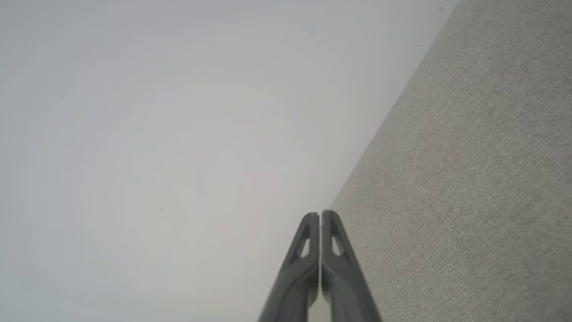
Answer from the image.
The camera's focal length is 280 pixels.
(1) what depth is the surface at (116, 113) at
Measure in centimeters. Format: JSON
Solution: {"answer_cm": 55.3}
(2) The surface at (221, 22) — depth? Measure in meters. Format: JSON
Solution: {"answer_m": 0.482}
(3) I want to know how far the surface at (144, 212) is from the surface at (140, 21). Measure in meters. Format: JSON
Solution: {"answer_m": 0.372}
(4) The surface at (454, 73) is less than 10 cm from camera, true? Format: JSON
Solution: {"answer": false}
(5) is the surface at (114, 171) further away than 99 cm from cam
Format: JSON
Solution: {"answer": false}
